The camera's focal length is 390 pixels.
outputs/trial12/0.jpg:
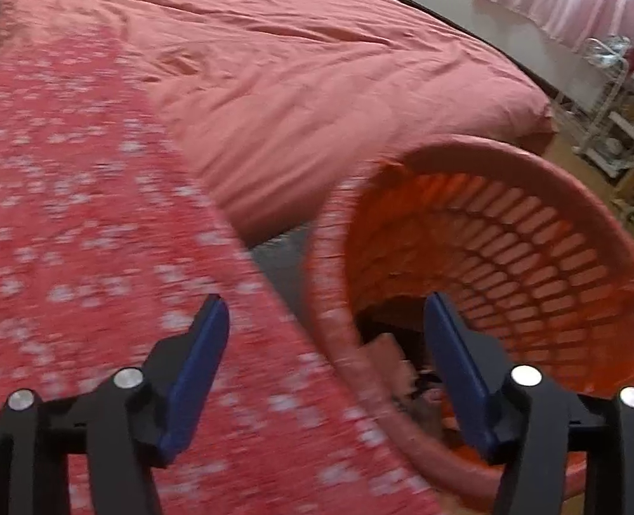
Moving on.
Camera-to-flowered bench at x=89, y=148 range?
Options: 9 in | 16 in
9 in
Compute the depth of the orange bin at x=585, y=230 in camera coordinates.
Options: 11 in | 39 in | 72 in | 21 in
11 in
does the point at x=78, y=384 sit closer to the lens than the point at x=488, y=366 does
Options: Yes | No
No
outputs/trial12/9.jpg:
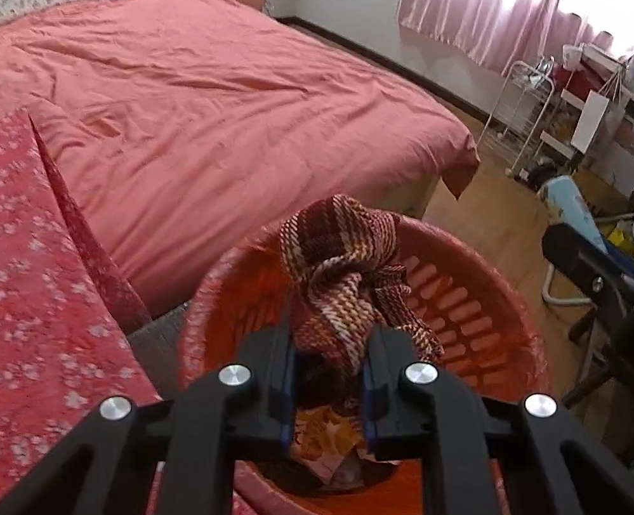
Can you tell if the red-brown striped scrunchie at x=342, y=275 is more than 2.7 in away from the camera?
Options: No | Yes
Yes
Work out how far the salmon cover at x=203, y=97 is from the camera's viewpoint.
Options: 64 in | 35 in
35 in
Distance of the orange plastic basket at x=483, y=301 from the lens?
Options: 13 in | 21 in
13 in
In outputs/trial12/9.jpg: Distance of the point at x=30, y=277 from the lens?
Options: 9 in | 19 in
9 in
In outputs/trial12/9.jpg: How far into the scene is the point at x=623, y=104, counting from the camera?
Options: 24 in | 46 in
46 in
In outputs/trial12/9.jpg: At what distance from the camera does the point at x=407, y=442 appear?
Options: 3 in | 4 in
3 in
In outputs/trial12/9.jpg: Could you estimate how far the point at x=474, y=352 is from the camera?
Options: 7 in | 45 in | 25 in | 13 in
13 in
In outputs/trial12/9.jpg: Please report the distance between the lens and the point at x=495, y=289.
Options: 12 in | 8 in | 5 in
12 in
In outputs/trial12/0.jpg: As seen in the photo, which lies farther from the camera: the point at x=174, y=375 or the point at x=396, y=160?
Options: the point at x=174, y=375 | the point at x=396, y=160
the point at x=396, y=160
